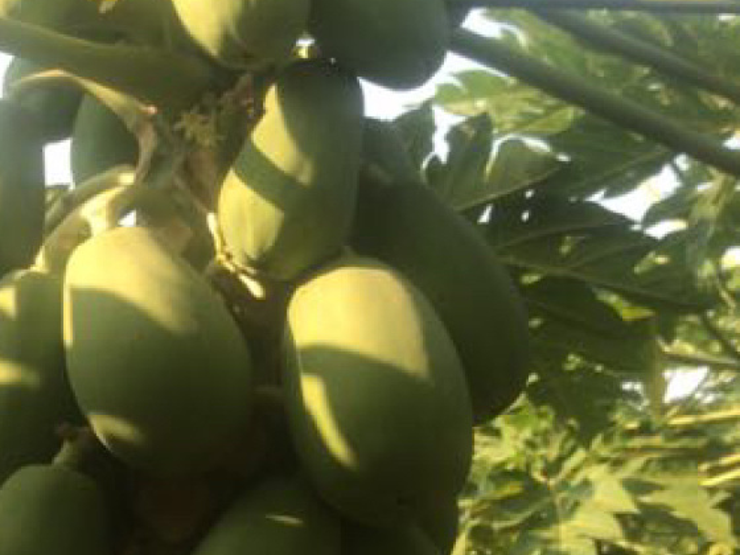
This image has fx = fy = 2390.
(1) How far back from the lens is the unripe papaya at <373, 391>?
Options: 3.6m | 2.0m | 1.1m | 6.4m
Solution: 2.0m
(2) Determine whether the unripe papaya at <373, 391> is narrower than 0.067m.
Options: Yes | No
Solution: No
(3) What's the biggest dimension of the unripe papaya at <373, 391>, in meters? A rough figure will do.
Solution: 0.2m
